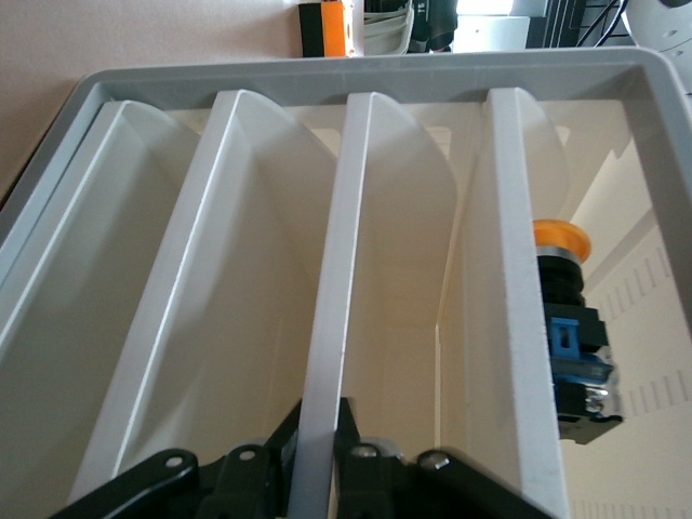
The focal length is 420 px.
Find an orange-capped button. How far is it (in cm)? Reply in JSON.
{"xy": [561, 241], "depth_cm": 16.6}
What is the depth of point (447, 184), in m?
0.25
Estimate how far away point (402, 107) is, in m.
0.21
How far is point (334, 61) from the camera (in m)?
0.20
